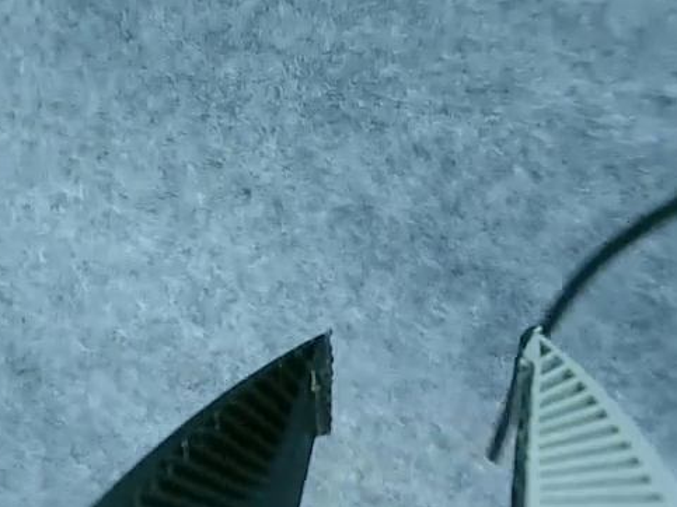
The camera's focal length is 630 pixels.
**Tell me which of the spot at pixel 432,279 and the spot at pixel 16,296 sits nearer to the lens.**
the spot at pixel 432,279

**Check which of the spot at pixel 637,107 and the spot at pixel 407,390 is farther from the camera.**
the spot at pixel 407,390

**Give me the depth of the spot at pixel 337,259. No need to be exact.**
7 inches

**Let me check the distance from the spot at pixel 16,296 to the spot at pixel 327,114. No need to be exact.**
5 inches

